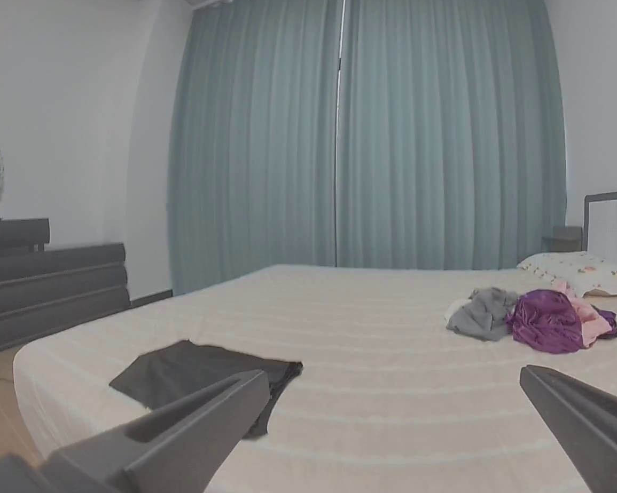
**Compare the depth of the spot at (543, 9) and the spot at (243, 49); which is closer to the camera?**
The spot at (543, 9)

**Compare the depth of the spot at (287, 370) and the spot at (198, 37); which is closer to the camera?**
The spot at (287, 370)

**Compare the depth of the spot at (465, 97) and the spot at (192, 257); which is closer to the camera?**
The spot at (465, 97)

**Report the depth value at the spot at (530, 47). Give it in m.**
1.31 m

